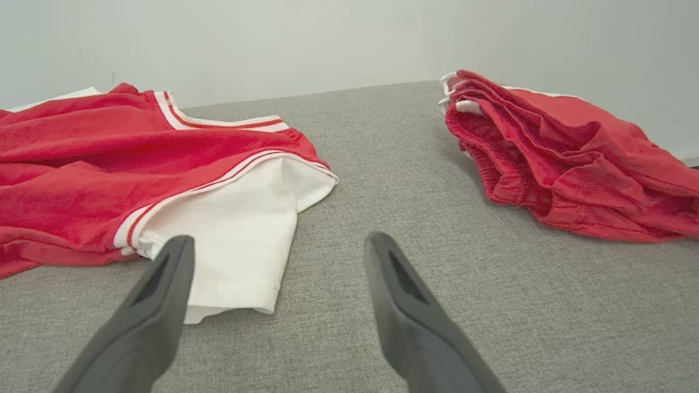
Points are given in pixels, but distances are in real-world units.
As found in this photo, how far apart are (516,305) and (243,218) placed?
15.0 cm

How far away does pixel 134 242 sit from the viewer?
208 millimetres

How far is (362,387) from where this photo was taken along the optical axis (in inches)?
7.08

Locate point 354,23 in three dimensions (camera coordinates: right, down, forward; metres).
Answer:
(0.005, -0.253, 0.653)

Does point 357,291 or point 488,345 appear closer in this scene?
point 488,345

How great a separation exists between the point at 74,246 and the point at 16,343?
0.06 metres

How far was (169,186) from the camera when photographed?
24.7 centimetres

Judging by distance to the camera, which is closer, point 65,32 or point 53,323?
point 53,323

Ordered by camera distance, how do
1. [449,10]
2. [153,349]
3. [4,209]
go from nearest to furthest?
[153,349] < [4,209] < [449,10]

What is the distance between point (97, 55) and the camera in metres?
0.58

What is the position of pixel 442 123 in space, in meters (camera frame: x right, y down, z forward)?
(0.080, -0.063, 0.395)

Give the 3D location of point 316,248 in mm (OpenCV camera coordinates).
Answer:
(-20, 30, 246)

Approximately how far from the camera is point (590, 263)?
0.810ft

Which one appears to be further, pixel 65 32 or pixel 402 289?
pixel 65 32

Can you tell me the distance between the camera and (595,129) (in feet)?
0.78

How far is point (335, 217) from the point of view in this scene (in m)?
0.27

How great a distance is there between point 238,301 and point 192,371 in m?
0.04

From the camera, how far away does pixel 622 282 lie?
23.7cm

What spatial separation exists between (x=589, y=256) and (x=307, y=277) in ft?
0.52

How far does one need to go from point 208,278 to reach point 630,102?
0.88 metres

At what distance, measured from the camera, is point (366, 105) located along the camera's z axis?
0.43 metres

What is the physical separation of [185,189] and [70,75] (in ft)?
1.58

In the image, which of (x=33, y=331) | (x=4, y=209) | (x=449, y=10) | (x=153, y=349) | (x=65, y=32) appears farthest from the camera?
(x=449, y=10)
